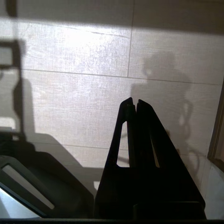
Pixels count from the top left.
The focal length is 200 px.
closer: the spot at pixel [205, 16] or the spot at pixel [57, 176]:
spot at pixel [205, 16]
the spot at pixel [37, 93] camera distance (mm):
538
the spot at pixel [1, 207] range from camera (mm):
324
